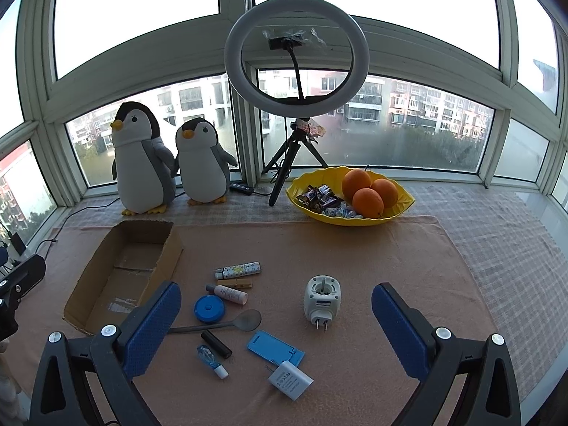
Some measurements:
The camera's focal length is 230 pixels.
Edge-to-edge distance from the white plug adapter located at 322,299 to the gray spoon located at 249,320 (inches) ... 2.5
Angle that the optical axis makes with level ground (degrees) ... 38
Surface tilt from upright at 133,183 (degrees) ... 11
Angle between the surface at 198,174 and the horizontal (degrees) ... 83
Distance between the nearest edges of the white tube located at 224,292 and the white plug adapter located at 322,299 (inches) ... 3.5
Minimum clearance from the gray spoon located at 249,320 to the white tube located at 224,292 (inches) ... 0.5
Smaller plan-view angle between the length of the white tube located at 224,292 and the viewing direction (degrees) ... 73
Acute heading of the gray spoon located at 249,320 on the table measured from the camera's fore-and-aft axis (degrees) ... 84
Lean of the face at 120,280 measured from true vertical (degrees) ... 89
